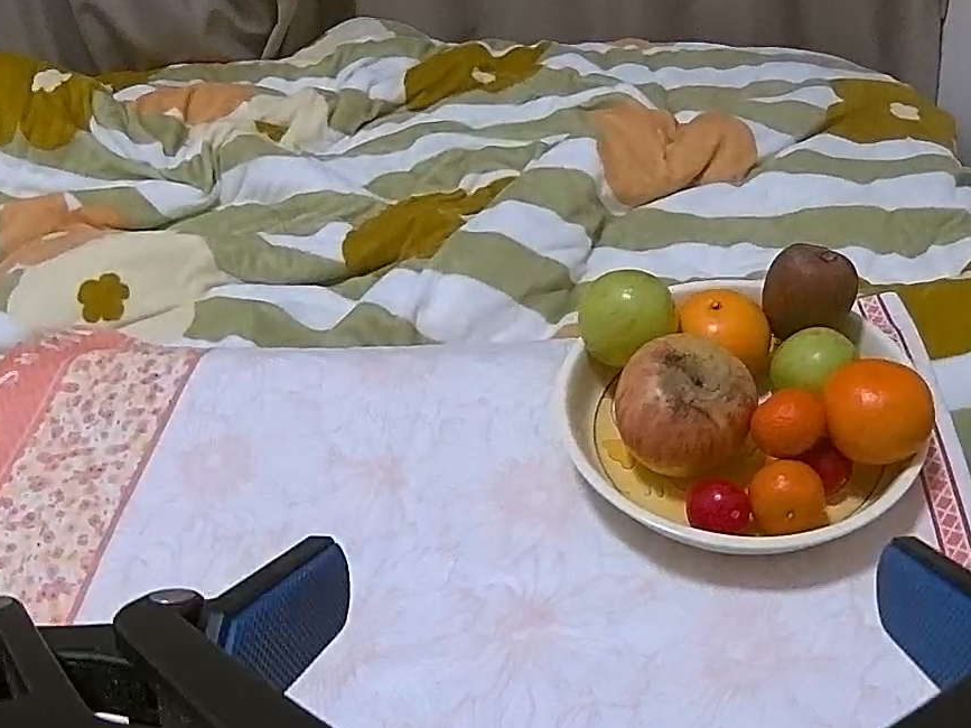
Going by the picture, should the wrinkled red apple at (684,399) be shifted left or right to make it more off-centre?
right
To move the wrinkled red apple toward the middle of the image, do I slide it right or left?
left
